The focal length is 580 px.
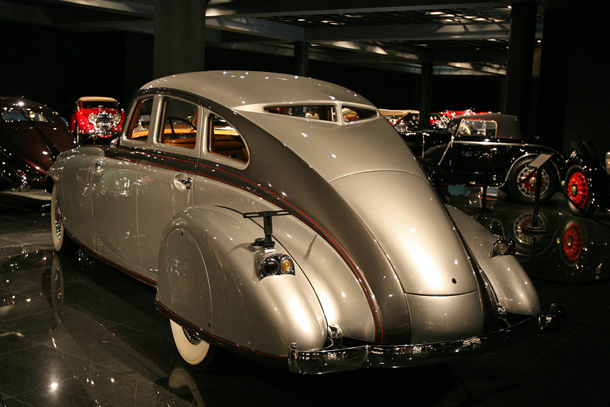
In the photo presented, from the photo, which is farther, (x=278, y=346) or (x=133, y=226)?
(x=133, y=226)

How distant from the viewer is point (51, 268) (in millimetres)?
5370

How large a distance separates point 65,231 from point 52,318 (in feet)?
4.95

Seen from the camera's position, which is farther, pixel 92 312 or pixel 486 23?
pixel 486 23

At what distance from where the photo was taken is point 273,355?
110 inches

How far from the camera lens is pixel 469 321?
3.00 m

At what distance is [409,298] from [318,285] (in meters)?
0.47

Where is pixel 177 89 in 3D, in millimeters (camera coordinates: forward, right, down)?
(4066, -888, -794)

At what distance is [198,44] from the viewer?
30.2 ft

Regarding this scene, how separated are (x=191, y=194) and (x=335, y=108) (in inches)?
42.5

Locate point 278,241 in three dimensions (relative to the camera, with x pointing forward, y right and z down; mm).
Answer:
(3209, -148, 211)

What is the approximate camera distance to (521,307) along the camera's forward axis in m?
3.42

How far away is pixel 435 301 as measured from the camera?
2.95 metres

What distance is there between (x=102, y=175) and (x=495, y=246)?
2.96 meters

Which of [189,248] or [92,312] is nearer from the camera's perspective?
[189,248]

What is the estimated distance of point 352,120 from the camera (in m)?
3.89

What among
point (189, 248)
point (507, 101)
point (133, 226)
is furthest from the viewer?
point (507, 101)

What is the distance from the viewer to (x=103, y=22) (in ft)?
66.2

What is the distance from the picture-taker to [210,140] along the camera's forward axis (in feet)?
12.5

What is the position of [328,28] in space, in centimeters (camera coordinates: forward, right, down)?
(2295, 93, -687)

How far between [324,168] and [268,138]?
1.37ft

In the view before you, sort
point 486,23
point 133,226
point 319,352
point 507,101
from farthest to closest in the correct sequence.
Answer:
point 486,23 → point 507,101 → point 133,226 → point 319,352

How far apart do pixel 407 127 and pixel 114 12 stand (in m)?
9.56
